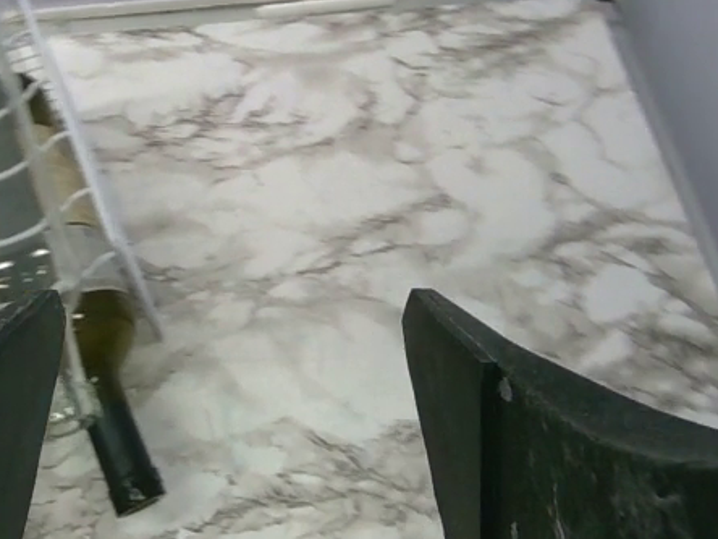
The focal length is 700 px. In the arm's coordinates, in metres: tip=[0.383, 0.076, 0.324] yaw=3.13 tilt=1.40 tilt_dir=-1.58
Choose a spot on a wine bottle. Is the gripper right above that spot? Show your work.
Wine bottle: at (102, 318)
Where the gripper would land: (262, 509)
Offset right in the picture ≈ -0.090 m
Offset up in the picture ≈ 0.095 m
Picture right, in the arm's axes = (cos(yaw), sin(yaw)) = (cos(3.13), sin(3.13)) = (-1.000, 0.012)
Picture up, in the arm's axes = (-sin(yaw), cos(yaw)) = (-0.012, -1.000)
Move = offset right · picture right + offset up · picture up = -0.090 · (-1.000, 0.012) + 0.095 · (-0.012, -1.000) = (0.089, -0.096) m
Goal = tip + move = (0.383, 0.076) + (0.089, -0.096) = (0.472, -0.020) m
Length of the move = √(0.089² + (-0.096)²) = 0.131 m
Lined up (within 0.02 m)? 0.131 ≥ 0.02, so no
